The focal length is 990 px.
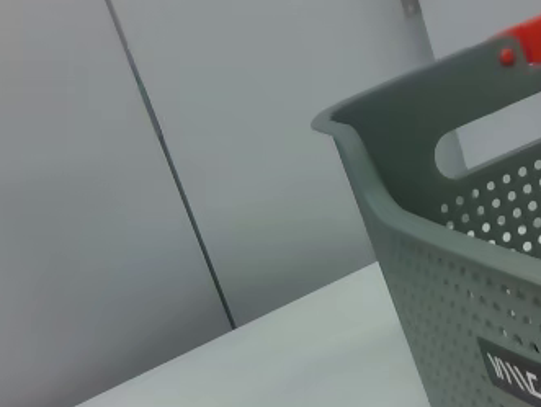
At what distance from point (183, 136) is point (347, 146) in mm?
428

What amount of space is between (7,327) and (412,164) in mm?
448

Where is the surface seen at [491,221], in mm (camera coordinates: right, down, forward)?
(124, 10, 560)

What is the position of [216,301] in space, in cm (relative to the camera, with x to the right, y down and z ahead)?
(-4.9, 9.0, 89.8)

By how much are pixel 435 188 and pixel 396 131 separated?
0.041 metres

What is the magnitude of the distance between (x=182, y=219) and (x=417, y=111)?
381 millimetres

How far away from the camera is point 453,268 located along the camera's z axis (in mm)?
392

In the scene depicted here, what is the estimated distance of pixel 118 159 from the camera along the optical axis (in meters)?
0.848

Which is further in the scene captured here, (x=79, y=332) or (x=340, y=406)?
(x=79, y=332)

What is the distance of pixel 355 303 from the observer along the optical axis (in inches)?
31.61

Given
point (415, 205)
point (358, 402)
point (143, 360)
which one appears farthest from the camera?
point (143, 360)

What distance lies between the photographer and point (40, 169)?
32.62 inches

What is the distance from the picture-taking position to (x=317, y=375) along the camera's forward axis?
2.308 feet

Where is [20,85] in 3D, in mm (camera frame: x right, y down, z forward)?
(-205, -97, 813)

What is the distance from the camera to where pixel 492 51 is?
1.780 ft

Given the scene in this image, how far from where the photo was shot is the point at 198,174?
87.2cm

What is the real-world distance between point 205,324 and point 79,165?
18.5 cm

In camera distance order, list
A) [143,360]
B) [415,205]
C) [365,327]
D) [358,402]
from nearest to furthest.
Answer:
1. [415,205]
2. [358,402]
3. [365,327]
4. [143,360]

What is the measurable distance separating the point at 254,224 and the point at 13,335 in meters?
0.232

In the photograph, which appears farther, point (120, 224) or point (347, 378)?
point (120, 224)

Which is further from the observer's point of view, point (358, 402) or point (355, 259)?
point (355, 259)

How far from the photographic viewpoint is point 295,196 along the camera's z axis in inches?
35.27

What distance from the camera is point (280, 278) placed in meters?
0.909
